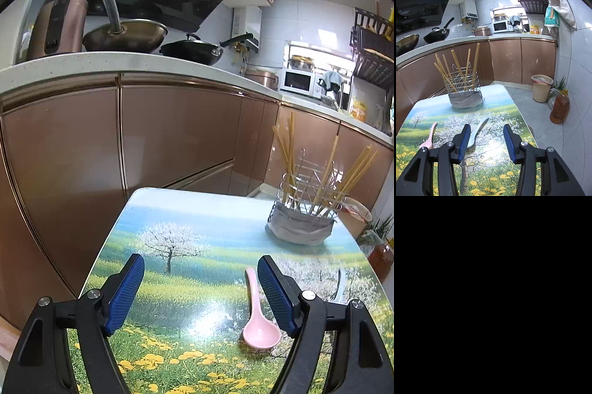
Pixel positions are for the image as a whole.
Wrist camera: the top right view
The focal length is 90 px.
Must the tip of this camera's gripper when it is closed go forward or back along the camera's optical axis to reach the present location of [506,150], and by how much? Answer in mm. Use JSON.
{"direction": "forward", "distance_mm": 92}

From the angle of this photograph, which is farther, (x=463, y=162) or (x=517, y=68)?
(x=517, y=68)

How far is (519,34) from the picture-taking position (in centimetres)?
91.7

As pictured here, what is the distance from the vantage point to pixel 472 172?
0.17m

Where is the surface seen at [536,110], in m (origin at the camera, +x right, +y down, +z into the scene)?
(0.477, 0.140, 0.963)

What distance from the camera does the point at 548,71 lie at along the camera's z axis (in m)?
1.02

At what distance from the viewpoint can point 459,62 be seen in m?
0.79

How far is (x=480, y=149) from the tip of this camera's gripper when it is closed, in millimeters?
146

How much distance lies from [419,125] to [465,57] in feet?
2.50

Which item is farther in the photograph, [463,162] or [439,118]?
[439,118]

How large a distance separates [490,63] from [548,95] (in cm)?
89.9

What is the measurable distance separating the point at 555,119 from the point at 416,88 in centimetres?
121.3

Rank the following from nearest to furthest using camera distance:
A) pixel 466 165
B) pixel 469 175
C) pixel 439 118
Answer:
pixel 469 175
pixel 466 165
pixel 439 118

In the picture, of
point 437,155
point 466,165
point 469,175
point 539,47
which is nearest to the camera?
point 437,155

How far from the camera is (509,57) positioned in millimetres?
1171

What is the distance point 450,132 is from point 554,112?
0.89 metres

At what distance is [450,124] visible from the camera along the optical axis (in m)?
0.31

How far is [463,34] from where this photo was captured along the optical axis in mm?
1346

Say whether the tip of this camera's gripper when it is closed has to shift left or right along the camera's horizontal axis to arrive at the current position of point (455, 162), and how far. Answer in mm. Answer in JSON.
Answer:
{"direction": "left", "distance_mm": 23}

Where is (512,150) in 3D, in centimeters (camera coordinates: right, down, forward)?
(1.8, 4.8, 7.4)

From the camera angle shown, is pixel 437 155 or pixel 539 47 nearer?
pixel 437 155

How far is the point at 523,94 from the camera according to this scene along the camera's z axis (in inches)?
49.25

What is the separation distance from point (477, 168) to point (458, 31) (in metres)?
1.78

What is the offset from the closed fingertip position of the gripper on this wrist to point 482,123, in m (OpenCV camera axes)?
(-0.029, 0.046, 0.179)

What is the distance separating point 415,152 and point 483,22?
2.12 m

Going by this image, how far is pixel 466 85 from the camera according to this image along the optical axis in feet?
1.14

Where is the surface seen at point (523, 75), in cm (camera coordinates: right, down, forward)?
(41.3, -31.8, 122.1)
